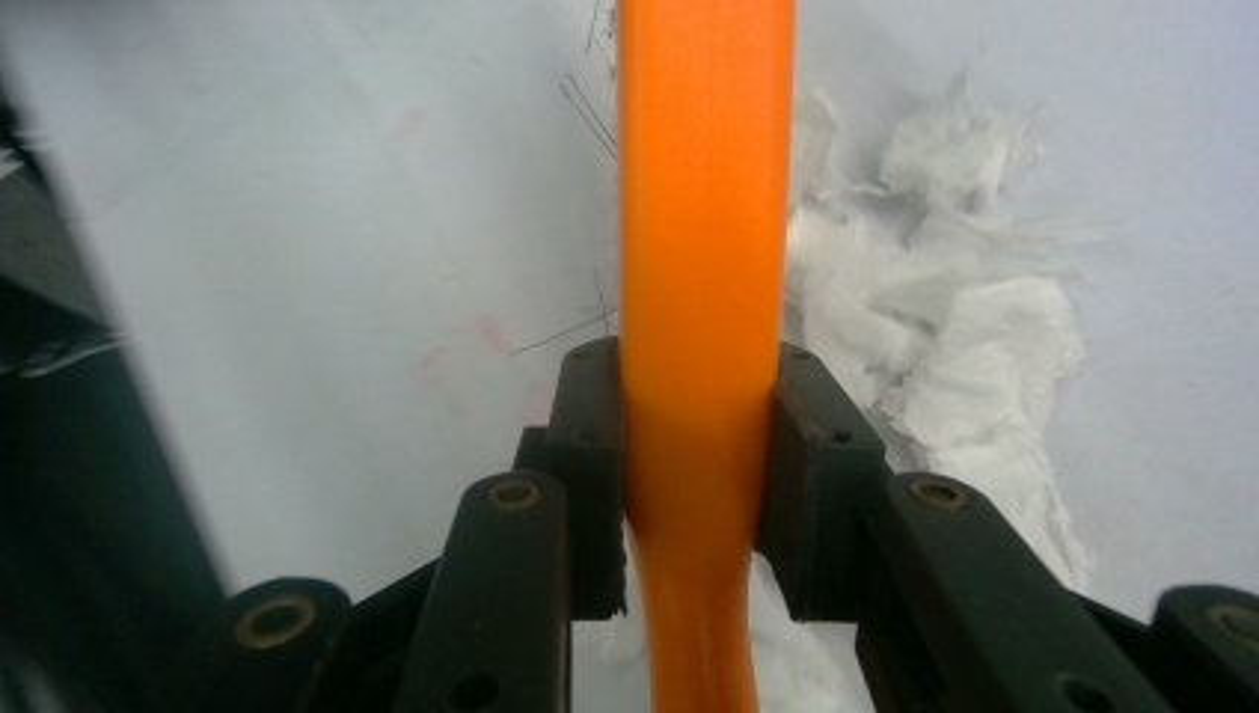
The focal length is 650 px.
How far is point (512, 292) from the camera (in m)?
0.199
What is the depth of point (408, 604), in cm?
6.7
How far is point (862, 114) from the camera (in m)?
0.196
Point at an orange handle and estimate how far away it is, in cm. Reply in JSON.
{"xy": [705, 49], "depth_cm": 7.9}
